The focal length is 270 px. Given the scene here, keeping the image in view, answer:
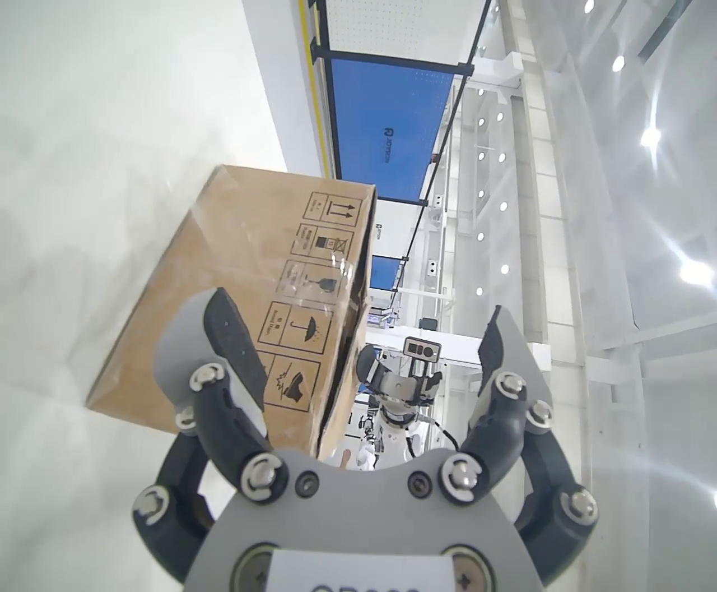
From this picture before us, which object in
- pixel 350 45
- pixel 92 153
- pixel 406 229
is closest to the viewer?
pixel 92 153

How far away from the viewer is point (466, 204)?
8.336 m

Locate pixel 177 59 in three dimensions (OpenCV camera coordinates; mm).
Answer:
(-145, -183, 190)

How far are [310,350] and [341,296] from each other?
0.154 feet

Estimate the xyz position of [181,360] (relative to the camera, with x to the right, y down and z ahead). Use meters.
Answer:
(-0.053, 0.018, 0.076)

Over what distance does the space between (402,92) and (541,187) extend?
697.4 centimetres

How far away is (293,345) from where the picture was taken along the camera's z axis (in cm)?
18.7

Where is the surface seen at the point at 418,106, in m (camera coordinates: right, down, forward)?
(0.437, -1.582, 2.173)

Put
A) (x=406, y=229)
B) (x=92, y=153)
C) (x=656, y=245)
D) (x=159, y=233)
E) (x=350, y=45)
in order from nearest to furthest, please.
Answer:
(x=92, y=153) < (x=159, y=233) < (x=350, y=45) < (x=406, y=229) < (x=656, y=245)

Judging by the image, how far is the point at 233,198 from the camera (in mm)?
245

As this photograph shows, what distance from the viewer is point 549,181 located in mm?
7198

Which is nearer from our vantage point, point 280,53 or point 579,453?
point 280,53

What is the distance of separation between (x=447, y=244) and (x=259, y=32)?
7.577m

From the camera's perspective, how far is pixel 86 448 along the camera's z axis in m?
0.174

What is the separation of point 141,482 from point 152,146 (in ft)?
0.952

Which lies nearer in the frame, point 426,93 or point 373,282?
point 426,93

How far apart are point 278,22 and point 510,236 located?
778.9 cm

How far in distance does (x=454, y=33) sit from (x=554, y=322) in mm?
7006

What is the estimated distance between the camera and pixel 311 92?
204.5 cm

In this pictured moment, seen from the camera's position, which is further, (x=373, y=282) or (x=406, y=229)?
(x=373, y=282)

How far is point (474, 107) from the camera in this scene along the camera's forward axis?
858.5 cm

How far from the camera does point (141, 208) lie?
192 millimetres

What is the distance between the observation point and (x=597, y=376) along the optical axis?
248.20 inches
